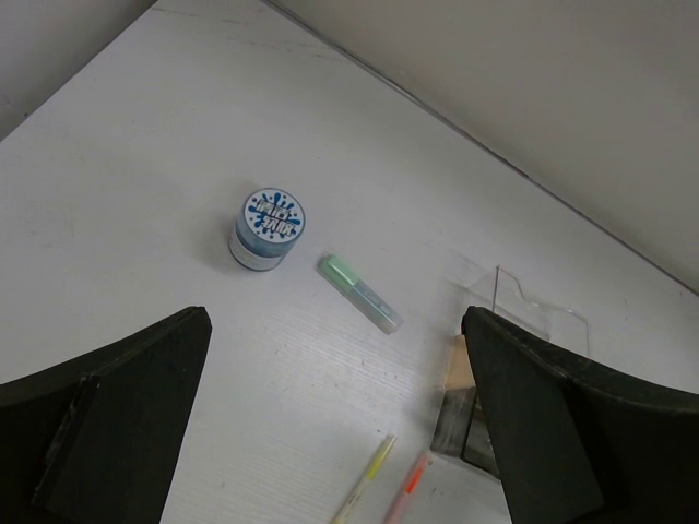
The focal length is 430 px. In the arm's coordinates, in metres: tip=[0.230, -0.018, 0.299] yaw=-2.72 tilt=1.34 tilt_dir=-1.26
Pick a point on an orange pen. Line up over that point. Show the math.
Orange pen: at (410, 487)
Spot straight below the gripper: (217, 407)
Error right in the image: about 0.203 m
Error up in the image: about -0.072 m
Image right, in the arm's axes = (cos(yaw), sin(yaw)) = (cos(-2.72), sin(-2.72)) = (-0.912, -0.409)
Image up, in the arm's axes = (-sin(yaw), cos(yaw)) = (0.409, -0.912)
Move = error right * image right + error up * image up = 0.203 * (-0.912, -0.409) + (-0.072) * (0.409, -0.912) = (-0.215, -0.017) m
Goal = tip + move = (0.230, -0.018) + (-0.215, -0.017) = (0.015, -0.035) m
Distance to move = sqrt((-0.215)^2 + (-0.017)^2) = 0.216 m
Lined up already (within 0.02 m)? 0.216 >= 0.02, so no
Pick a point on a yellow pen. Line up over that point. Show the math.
Yellow pen: at (366, 477)
Spot straight below the gripper: (217, 407)
Error right in the image: about 0.153 m
Error up in the image: about -0.062 m
Image right, in the arm's axes = (cos(yaw), sin(yaw)) = (cos(-2.72), sin(-2.72)) = (-0.912, -0.409)
Image up, in the arm's axes = (-sin(yaw), cos(yaw)) = (0.409, -0.912)
Move = error right * image right + error up * image up = 0.153 * (-0.912, -0.409) + (-0.062) * (0.409, -0.912) = (-0.165, -0.006) m
Goal = tip + move = (0.230, -0.018) + (-0.165, -0.006) = (0.065, -0.024) m
Distance to move = sqrt((-0.165)^2 + (-0.006)^2) = 0.165 m
Lined up already (within 0.02 m)? 0.165 >= 0.02, so no
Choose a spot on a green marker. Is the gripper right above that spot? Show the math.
Green marker: at (360, 293)
Spot straight below the gripper: (217, 407)
Error right in the image: about 0.144 m
Error up in the image: about 0.130 m
Image right, in the arm's axes = (cos(yaw), sin(yaw)) = (cos(-2.72), sin(-2.72)) = (-0.912, -0.409)
Image up, in the arm's axes = (-sin(yaw), cos(yaw)) = (0.409, -0.912)
Move = error right * image right + error up * image up = 0.144 * (-0.912, -0.409) + 0.130 * (0.409, -0.912) = (-0.078, -0.177) m
Goal = tip + move = (0.230, -0.018) + (-0.078, -0.177) = (0.152, -0.195) m
Distance to move = sqrt((-0.078)^2 + (-0.177)^2) = 0.193 m
Lined up (within 0.02 m)? 0.193 >= 0.02, so no
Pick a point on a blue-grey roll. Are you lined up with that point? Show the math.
Blue-grey roll: at (268, 227)
Spot straight below the gripper: (217, 407)
Error right in the image: about 0.019 m
Error up in the image: about 0.157 m
Image right, in the arm's axes = (cos(yaw), sin(yaw)) = (cos(-2.72), sin(-2.72)) = (-0.912, -0.409)
Image up, in the arm's axes = (-sin(yaw), cos(yaw)) = (0.409, -0.912)
Move = error right * image right + error up * image up = 0.019 * (-0.912, -0.409) + 0.157 * (0.409, -0.912) = (0.047, -0.151) m
Goal = tip + move = (0.230, -0.018) + (0.047, -0.151) = (0.277, -0.169) m
Distance to move = sqrt(0.047^2 + (-0.151)^2) = 0.158 m
Lined up (within 0.02 m)? 0.158 >= 0.02, so no
